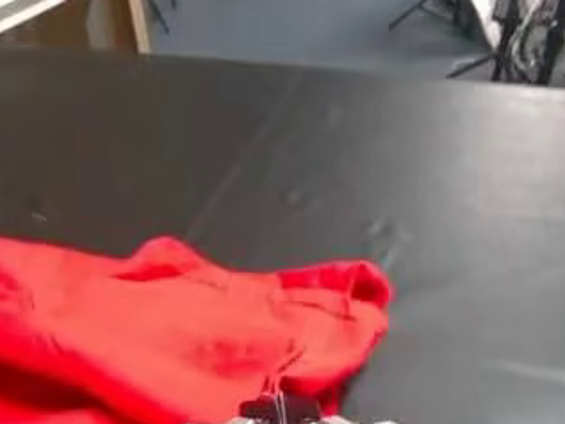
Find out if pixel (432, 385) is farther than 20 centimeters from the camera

yes

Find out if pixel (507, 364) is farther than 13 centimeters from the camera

yes

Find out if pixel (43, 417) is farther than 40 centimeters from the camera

no

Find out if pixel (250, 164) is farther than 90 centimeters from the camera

no

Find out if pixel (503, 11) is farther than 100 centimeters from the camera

yes

